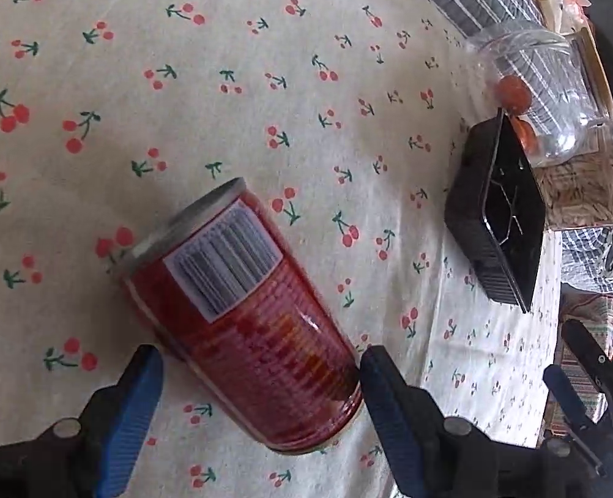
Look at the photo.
3D dist point (x=274, y=131) to point (x=120, y=370): 0.119 meters
3D dist point (x=8, y=249) to point (x=437, y=322): 0.222 meters
3D dist point (x=328, y=33) to point (x=515, y=12): 0.261 meters
